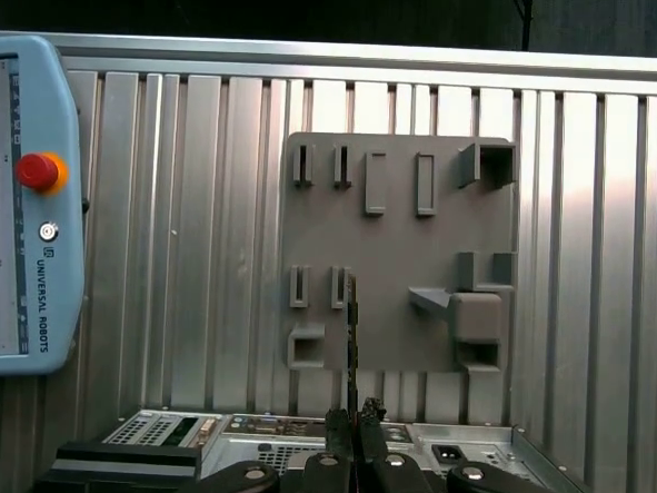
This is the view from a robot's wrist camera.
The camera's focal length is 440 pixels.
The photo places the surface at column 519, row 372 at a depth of 40.9 centimetres.
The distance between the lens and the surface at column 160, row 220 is 41.0 centimetres.
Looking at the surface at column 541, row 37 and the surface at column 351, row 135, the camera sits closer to the surface at column 351, row 135.
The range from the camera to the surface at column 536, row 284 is 41.1 centimetres.
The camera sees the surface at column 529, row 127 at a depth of 41.5 centimetres.
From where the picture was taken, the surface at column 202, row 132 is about 41.2 centimetres away.
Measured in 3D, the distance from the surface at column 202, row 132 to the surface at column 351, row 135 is 14.0 centimetres.
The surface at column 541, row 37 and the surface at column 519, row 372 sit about 117.6 centimetres from each other.
